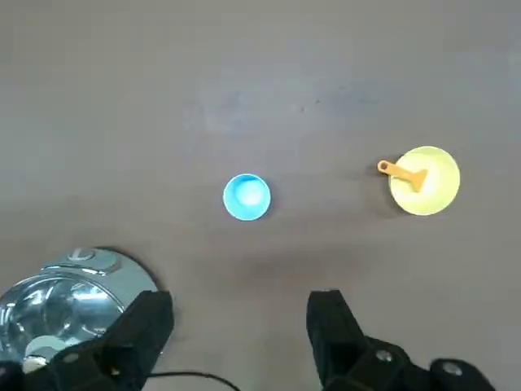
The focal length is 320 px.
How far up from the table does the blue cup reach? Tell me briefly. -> Its top is 5.3 centimetres up.
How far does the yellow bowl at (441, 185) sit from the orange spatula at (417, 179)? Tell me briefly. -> Best guess: 4.9 centimetres.
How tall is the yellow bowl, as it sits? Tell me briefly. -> I'd say 4.1 centimetres.
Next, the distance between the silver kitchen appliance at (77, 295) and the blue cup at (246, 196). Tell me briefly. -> I'd say 33.6 centimetres.
